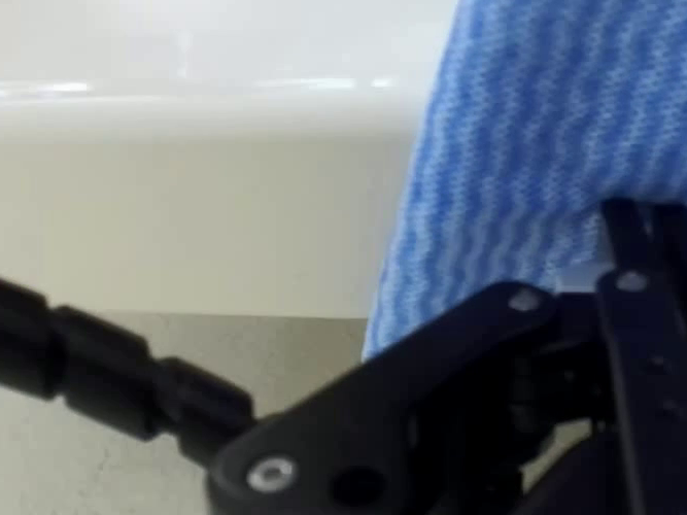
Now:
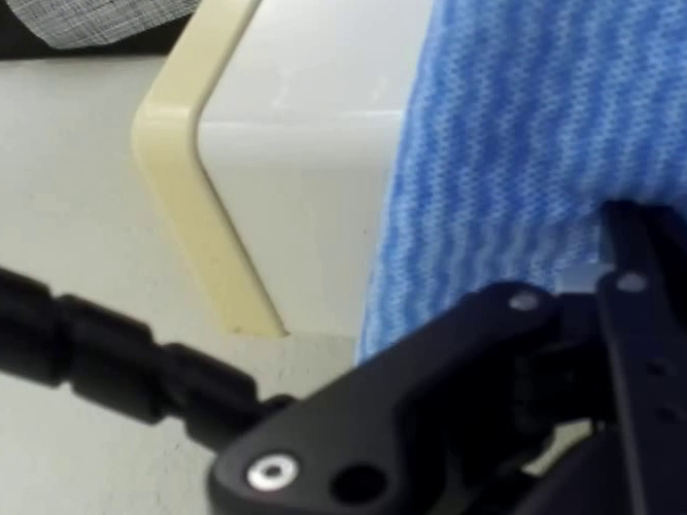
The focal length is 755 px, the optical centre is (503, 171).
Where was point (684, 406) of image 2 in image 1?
on the gripper
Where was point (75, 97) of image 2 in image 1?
out of view
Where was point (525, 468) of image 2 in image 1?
on the gripper
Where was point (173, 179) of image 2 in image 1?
out of view
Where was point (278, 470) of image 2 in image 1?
on the gripper
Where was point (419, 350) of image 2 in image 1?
on the gripper
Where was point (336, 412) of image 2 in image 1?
on the gripper
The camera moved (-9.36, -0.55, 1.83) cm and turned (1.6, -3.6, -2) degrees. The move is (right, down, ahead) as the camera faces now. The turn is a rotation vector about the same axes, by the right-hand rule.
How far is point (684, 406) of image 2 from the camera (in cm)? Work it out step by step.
Same point in image 1: it moves with the camera, so can't triangulate
Depth by eye: about 8.9 cm
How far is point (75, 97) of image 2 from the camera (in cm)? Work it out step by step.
Same point in image 1: out of view, so can't triangulate
Depth by eye: about 70.8 cm
